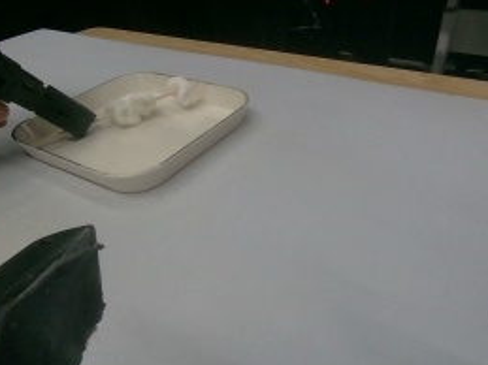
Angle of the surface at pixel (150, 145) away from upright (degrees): 89
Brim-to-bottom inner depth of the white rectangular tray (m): 0.017
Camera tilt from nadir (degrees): 56
